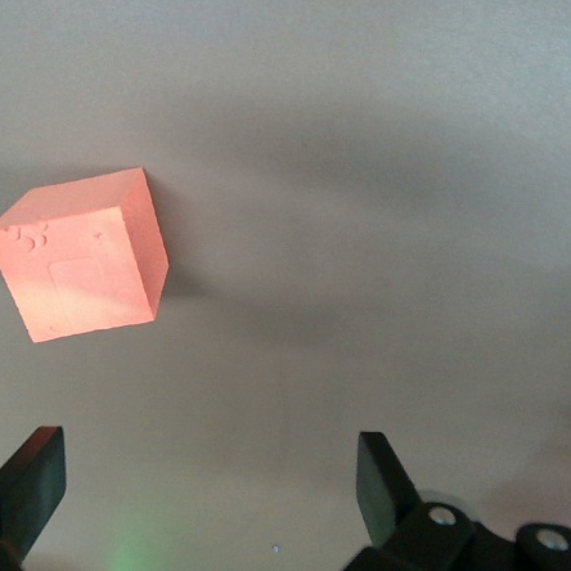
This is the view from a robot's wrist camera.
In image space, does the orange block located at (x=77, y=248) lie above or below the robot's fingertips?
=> above
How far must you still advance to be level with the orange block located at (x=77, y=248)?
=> approximately 6.1 centimetres
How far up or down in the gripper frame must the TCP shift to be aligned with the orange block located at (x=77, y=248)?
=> up 6.6 centimetres
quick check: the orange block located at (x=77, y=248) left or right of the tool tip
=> left
